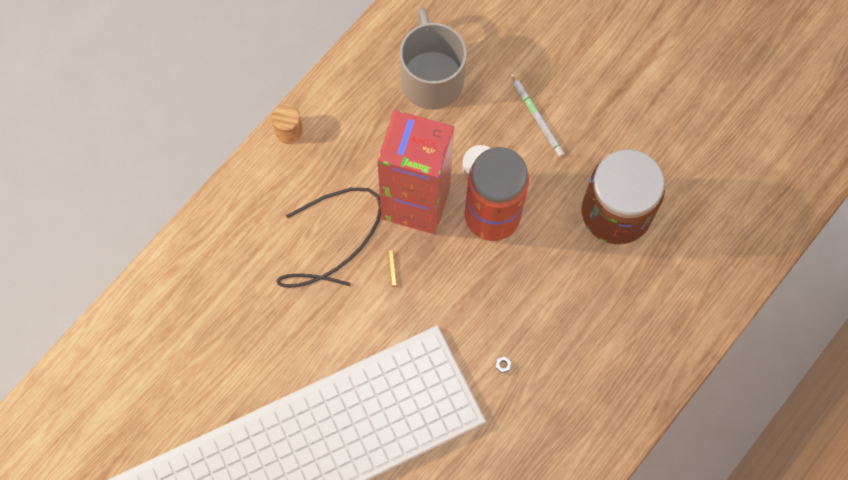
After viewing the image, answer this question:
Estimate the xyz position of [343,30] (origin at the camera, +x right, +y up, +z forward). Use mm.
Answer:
(-148, 385, 2500)

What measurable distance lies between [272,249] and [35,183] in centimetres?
90.6

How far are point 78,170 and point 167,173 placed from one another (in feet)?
0.519

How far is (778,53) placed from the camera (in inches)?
68.68

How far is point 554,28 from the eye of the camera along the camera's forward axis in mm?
1753

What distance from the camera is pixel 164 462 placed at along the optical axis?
1563 millimetres

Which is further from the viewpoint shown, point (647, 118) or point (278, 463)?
point (647, 118)

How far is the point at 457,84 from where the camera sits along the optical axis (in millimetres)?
1677

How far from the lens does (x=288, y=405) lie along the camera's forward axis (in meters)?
1.584

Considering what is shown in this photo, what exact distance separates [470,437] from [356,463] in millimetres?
137

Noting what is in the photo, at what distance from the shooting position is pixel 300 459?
5.134 feet

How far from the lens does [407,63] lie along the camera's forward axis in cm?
172.9

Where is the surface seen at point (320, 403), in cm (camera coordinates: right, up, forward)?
(-12.1, -19.1, 158.8)

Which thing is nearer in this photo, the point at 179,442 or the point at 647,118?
the point at 179,442

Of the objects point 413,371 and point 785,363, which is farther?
point 785,363

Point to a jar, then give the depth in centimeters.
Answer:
(496, 193), 152.4 centimeters

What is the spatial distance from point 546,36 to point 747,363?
83.5 cm

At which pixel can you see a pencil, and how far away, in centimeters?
[538, 117], 170.6 centimeters

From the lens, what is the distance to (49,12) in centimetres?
250.7
